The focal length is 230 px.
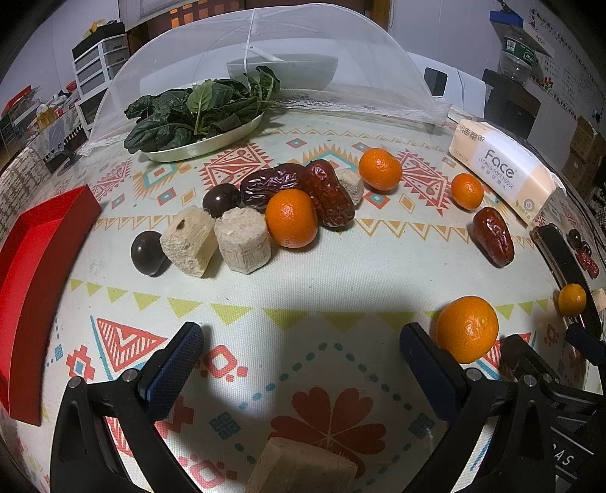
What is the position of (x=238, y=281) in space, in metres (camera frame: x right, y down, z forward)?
(-0.037, 0.015, 0.133)

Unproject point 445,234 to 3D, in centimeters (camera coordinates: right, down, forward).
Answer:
(11.2, -1.7, 15.6)

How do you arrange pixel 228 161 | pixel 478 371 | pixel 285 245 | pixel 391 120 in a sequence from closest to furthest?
pixel 478 371 < pixel 285 245 < pixel 228 161 < pixel 391 120

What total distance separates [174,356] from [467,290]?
0.17 metres

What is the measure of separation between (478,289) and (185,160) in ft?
0.98

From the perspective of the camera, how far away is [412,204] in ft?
0.57

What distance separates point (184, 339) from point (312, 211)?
0.09m

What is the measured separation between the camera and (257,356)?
0.352 ft

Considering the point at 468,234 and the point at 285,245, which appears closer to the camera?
the point at 285,245

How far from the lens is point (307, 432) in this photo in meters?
0.09

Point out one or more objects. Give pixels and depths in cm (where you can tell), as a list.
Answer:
- mesh food cover [303, 32]
- beige chunk [303, 470]
- orange [467, 329]: 8.5 cm
- red box [34, 273]

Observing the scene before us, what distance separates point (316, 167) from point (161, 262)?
0.11 metres

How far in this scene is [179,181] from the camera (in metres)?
0.20

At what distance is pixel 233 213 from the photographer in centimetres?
12.1

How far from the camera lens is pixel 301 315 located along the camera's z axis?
121mm

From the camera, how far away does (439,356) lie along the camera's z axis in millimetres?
74

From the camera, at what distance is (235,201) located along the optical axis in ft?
0.49

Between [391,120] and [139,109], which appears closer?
[139,109]
